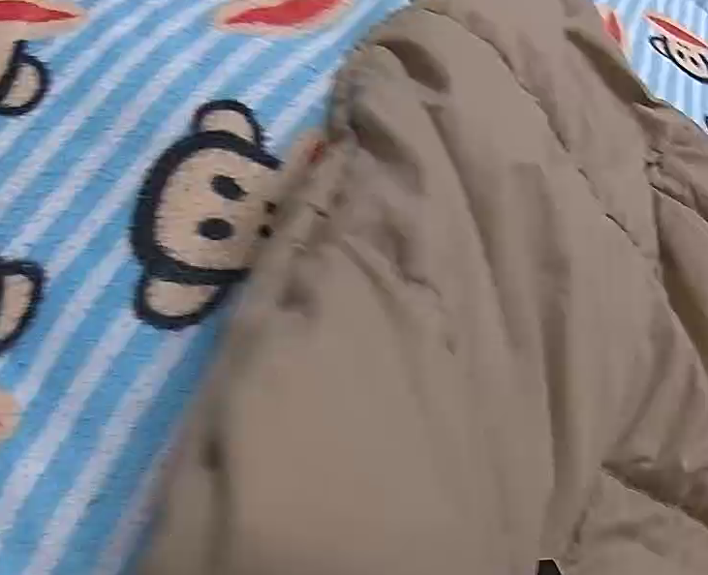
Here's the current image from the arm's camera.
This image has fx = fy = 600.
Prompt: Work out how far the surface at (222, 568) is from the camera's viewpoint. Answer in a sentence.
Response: From where the picture was taken, the surface at (222, 568) is about 2.3 inches away.

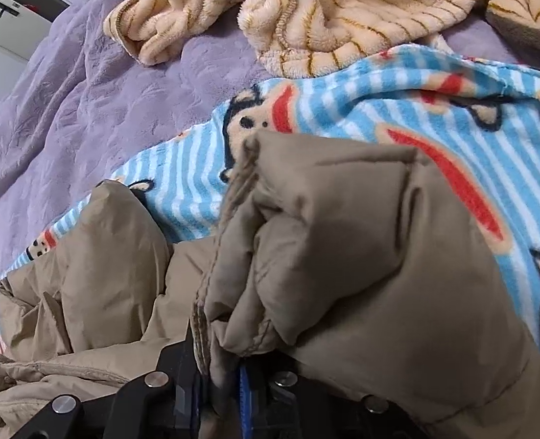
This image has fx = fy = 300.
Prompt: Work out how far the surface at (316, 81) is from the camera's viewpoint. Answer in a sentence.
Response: From where the picture was taken, the surface at (316, 81) is about 7.1 inches away.

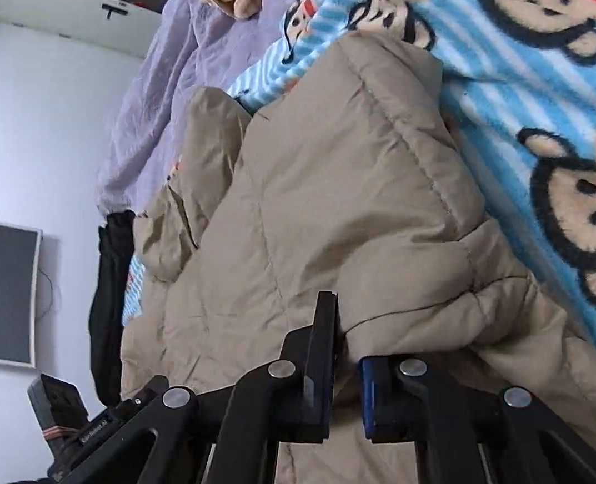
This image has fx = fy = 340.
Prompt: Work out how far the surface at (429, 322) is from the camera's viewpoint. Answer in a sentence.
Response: From where the picture was taken, the surface at (429, 322) is about 3.5 inches away.

